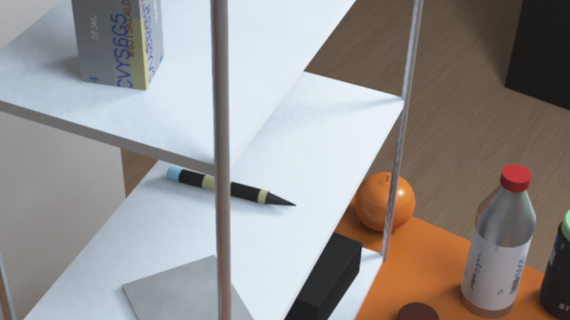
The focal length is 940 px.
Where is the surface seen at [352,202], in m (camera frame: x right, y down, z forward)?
(0.087, 0.055, 1.214)

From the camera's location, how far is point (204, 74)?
0.599m

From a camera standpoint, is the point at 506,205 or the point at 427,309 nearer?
the point at 506,205

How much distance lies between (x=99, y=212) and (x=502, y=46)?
1.703 metres

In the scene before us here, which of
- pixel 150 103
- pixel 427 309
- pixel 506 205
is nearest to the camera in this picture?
pixel 150 103

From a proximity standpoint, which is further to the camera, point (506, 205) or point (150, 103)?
point (506, 205)

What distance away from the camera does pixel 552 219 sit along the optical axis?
2.263 meters

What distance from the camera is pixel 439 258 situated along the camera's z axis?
1.140 m

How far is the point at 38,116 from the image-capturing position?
0.567 meters

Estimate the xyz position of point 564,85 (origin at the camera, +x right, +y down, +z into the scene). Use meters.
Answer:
(0.764, -0.205, 2.568)

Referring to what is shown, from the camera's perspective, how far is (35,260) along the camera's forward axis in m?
1.412

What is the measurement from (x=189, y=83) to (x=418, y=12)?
1.260 ft

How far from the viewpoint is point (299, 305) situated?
1010 millimetres

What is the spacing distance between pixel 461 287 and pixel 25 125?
2.029 ft

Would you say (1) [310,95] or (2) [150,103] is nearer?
(2) [150,103]

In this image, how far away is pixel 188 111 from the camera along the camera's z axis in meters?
0.569

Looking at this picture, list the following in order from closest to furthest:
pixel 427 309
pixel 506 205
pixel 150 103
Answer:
1. pixel 150 103
2. pixel 506 205
3. pixel 427 309

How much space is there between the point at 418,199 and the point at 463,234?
0.152 metres

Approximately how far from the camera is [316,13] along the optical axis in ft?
2.171

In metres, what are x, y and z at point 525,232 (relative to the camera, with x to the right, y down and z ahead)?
(0.252, 0.076, 0.987)

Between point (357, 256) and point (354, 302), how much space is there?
0.052 metres

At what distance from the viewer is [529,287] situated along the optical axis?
43.59 inches

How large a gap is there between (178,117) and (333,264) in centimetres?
51.6
